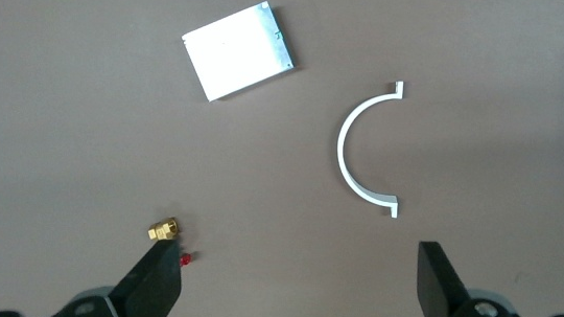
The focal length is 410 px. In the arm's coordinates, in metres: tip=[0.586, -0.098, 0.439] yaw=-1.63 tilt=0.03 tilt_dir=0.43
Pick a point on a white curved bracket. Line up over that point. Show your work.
White curved bracket: at (386, 200)
Going straight down, the gripper lands at: (322, 134)
Error right in the image ~ 0.094 m
Error up in the image ~ -0.097 m
Image right, in the arm's axes = (cos(yaw), sin(yaw)) = (cos(-1.63), sin(-1.63)) = (-0.059, -0.998)
Image up, in the arm's axes = (-sin(yaw), cos(yaw)) = (0.998, -0.059)
Move = error right * image right + error up * image up = 0.094 * (-0.059, -0.998) + (-0.097) * (0.998, -0.059) = (-0.102, -0.088) m
Target = tip + move = (0.586, -0.098) + (-0.102, -0.088) = (0.484, -0.186) m
Distance to move = sqrt((-0.102)**2 + (-0.088)**2) = 0.135 m
Lined up before the move (within 0.02 m)? 0.135 >= 0.02, so no
